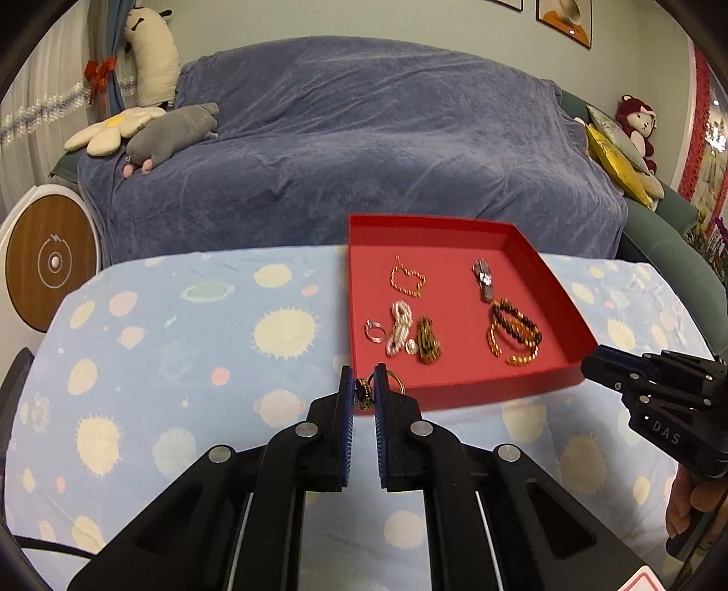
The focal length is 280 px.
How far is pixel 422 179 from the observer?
2.449ft

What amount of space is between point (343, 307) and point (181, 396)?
0.620ft

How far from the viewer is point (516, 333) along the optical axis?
261 mm

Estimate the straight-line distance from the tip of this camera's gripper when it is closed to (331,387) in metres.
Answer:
0.111

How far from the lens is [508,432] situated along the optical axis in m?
0.202

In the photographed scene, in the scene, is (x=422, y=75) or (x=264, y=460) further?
(x=422, y=75)

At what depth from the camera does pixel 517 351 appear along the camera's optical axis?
264 millimetres

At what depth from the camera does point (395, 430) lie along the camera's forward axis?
87mm

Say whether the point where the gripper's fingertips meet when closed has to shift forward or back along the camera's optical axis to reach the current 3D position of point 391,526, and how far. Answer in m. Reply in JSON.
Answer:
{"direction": "forward", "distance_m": 0.020}

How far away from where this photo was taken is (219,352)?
0.811 feet

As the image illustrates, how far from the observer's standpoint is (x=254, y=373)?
9.26 inches

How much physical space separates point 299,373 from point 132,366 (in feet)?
0.630

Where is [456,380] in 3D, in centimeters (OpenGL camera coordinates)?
(8.2, -6.8, -24.0)

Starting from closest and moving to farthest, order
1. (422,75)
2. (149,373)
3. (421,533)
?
1. (421,533)
2. (149,373)
3. (422,75)

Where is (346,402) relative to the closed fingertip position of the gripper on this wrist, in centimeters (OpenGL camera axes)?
(-0.7, 0.0, 3.4)

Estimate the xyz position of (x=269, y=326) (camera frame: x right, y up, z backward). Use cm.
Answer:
(-9.8, -2.1, -27.5)

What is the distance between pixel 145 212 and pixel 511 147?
4.606 feet

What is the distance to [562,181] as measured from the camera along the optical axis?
0.790 metres

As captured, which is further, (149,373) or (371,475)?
(149,373)

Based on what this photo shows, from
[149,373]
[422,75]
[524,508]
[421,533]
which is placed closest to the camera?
[524,508]

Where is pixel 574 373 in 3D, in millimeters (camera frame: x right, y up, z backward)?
(195, -63, -206)

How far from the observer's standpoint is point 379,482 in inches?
6.91

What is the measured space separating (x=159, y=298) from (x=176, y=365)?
0.393 feet

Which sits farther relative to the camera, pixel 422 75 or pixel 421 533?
pixel 422 75

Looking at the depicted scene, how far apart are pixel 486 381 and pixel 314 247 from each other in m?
0.284

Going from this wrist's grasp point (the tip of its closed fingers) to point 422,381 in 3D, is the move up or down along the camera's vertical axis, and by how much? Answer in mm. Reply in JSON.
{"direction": "down", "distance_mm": 32}

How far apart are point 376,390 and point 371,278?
9.08 inches
